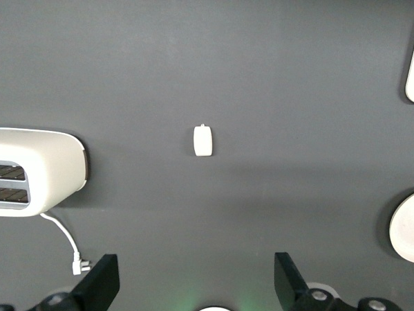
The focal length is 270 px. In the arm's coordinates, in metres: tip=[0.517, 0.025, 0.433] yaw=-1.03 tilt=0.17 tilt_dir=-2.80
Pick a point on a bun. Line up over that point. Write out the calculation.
Bun: at (203, 140)
Where the gripper would land: (216, 147)
Error right in the picture: about -0.026 m
Error up in the picture: about 0.018 m
Picture right, in the arm's axes = (cos(yaw), sin(yaw)) = (cos(-1.03), sin(-1.03)) = (0.515, -0.857)
Picture up, in the arm's axes = (-sin(yaw), cos(yaw)) = (0.857, 0.515)
Move = error right * picture right + error up * picture up = -0.026 * (0.515, -0.857) + 0.018 * (0.857, 0.515) = (0.002, 0.032) m
New position = tip + move = (0.517, 0.025) + (0.002, 0.032) = (0.519, 0.057) m
Distance to move = sqrt(0.002^2 + 0.032^2) = 0.032 m
Lined up before moving (within 0.02 m)? 0.032 >= 0.02, so no
